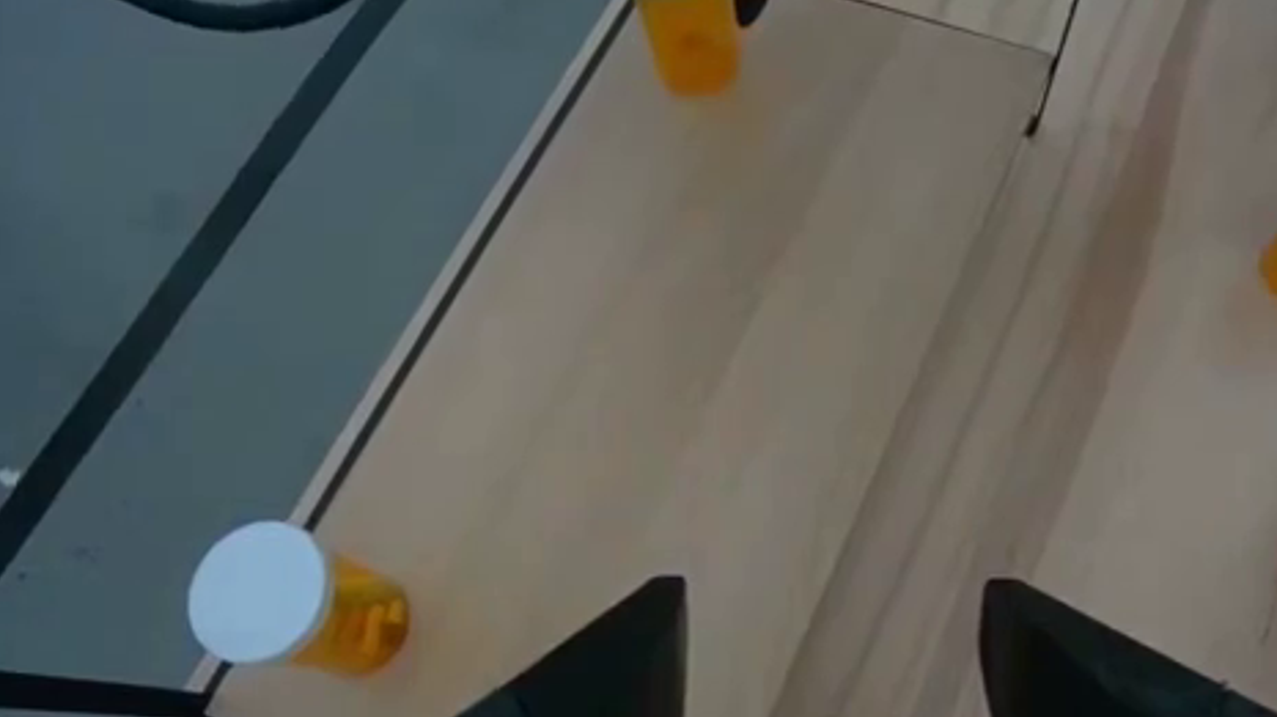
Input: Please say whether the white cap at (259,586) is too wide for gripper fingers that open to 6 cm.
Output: No
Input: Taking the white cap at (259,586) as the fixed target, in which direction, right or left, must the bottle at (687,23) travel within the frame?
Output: Left
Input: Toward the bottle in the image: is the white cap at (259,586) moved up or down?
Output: Up
